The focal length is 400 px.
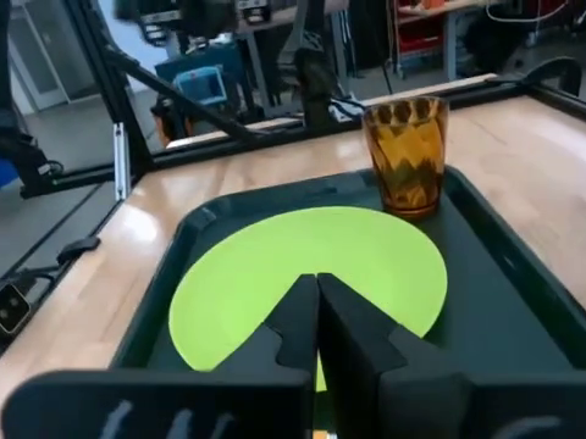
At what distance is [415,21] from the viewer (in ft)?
11.103

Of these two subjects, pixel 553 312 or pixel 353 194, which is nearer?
pixel 553 312

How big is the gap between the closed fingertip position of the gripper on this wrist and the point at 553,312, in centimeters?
24.5

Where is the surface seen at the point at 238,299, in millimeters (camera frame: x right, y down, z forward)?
(-50, 72, 354)

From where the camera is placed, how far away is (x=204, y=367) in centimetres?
27.4

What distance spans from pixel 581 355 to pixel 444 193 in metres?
0.233

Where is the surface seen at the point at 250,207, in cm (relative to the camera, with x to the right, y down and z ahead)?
(-5.6, -1.5, 51.9)

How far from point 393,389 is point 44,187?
87.7 centimetres

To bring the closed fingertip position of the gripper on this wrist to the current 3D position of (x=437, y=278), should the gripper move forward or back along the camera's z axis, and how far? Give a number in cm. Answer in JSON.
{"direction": "forward", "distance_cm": 19.4}

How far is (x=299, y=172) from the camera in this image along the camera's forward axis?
0.600m

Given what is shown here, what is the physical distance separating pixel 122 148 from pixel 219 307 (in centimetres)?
45.6

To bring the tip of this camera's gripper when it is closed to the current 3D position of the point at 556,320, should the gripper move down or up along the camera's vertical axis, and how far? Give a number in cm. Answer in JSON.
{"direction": "down", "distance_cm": 4.9}

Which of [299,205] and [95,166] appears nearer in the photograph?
[299,205]

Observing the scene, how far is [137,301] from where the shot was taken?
1.326 ft

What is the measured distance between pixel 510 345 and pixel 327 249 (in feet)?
0.573

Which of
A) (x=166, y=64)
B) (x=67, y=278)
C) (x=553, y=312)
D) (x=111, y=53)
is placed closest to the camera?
(x=553, y=312)

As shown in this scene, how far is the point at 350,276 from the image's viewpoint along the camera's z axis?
0.357 metres

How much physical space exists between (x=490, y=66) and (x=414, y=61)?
0.690 metres

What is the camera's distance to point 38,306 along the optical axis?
1.399 ft

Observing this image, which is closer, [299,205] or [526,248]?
[526,248]

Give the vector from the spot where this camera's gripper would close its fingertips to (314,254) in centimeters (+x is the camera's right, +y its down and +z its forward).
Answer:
(1.6, 1.6, 28.4)

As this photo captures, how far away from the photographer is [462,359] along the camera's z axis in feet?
0.903

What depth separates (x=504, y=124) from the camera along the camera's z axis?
0.595 m

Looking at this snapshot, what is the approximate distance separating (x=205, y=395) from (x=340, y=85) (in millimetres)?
742

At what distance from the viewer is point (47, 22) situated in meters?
3.664

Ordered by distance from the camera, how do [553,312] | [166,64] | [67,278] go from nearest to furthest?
[553,312]
[67,278]
[166,64]

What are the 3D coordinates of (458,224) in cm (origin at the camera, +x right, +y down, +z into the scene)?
(16.5, 0.6, 40.2)
